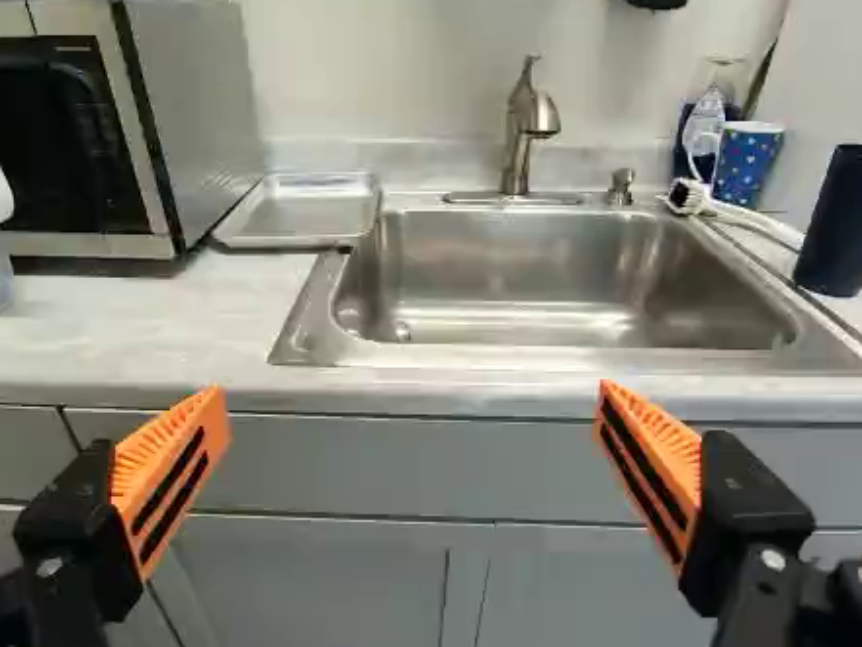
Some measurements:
Q: Does the blue dotted cup come after or before the image centre in a right-to-left scan?
A: Before.
Q: Would a leftward swipe starting at the tap, as seen by the camera, head toward the blue dotted cup?
A: No.
